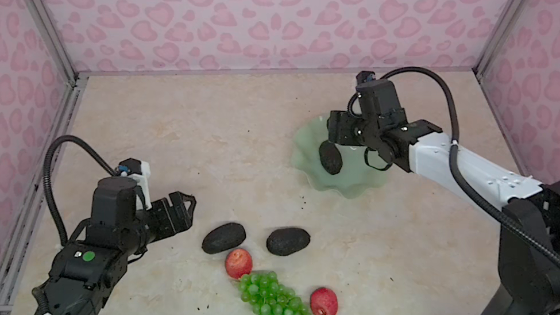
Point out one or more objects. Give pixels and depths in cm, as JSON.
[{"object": "green grape bunch", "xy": [274, 304], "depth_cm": 79.4}]
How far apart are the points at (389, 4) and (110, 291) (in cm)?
91.0
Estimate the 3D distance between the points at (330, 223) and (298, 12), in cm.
53.4
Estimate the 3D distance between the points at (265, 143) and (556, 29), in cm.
71.7
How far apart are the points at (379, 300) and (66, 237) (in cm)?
59.2
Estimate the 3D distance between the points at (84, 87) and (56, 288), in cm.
77.1
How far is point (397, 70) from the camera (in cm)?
79.7
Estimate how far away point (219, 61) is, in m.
1.245
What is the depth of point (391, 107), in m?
0.719
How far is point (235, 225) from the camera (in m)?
0.903
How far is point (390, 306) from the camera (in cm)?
83.3
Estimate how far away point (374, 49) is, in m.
1.218
